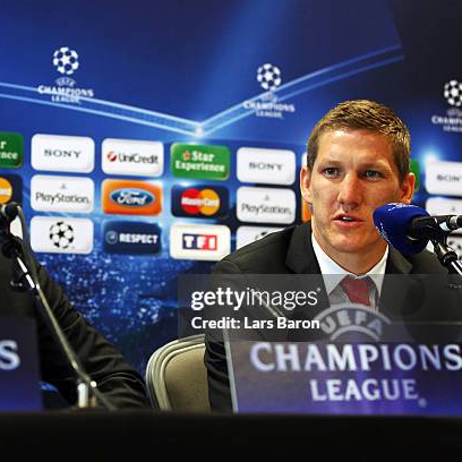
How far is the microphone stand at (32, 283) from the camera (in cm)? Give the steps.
Endpoints: (7, 229), (96, 407)
Physical size ≈ 25.0 cm
Size in pixels = √((96 − 7)² + (407 − 229)²) = 199 px
Focal length ≈ 3250 px
Distance = focal length × physical size ÷ size in pixels = 3250 × 25.0 ÷ 199 = 408.3 cm
